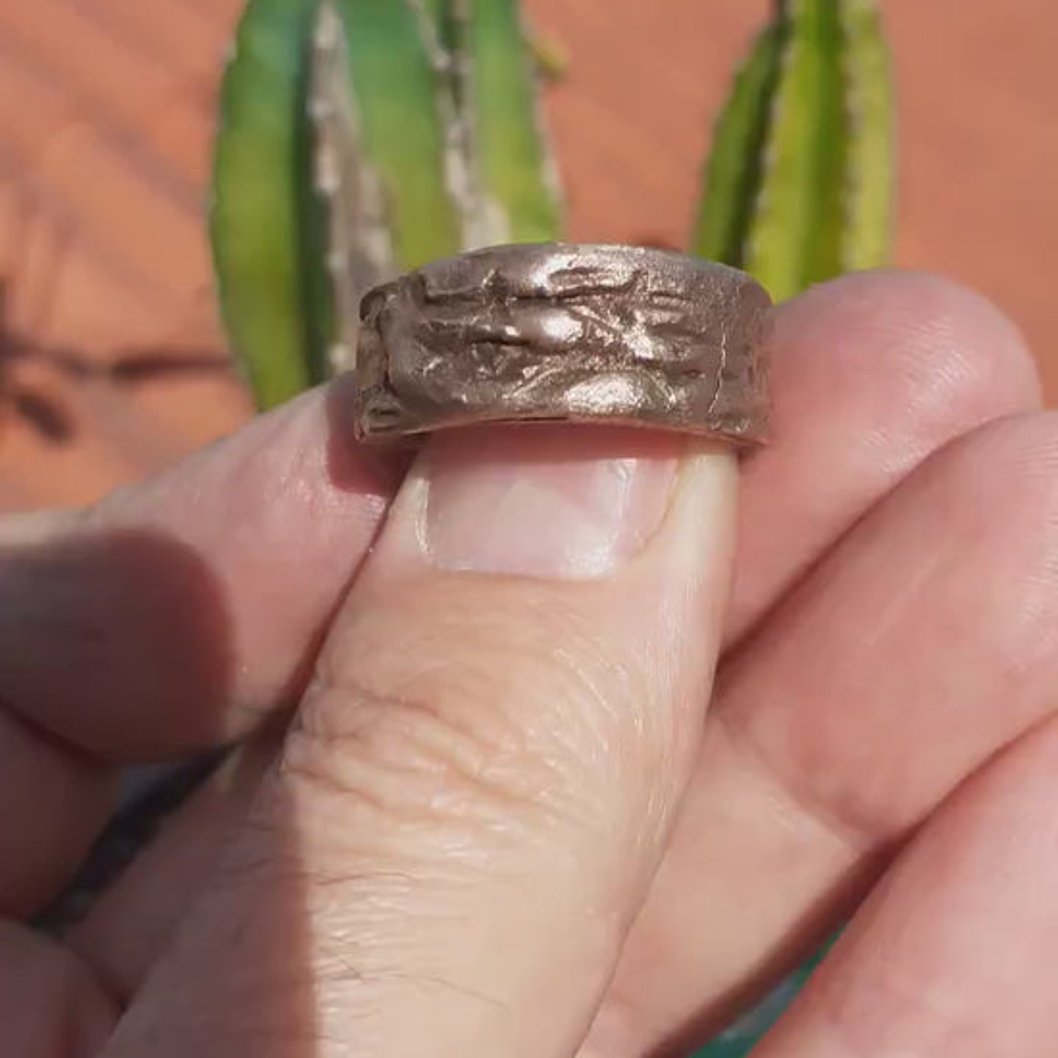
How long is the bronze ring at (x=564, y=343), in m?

My estimate is 0.022 meters.

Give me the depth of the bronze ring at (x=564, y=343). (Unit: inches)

The camera is 4.7 inches from the bronze ring at (x=564, y=343).

